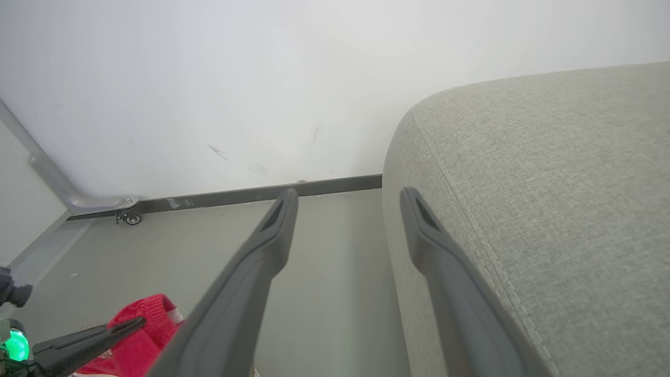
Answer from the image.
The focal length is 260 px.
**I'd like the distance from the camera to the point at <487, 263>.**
15.9 cm

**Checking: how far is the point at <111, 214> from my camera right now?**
79.2 cm

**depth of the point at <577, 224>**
14.0 cm

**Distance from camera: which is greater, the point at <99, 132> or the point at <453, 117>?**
The point at <99, 132>

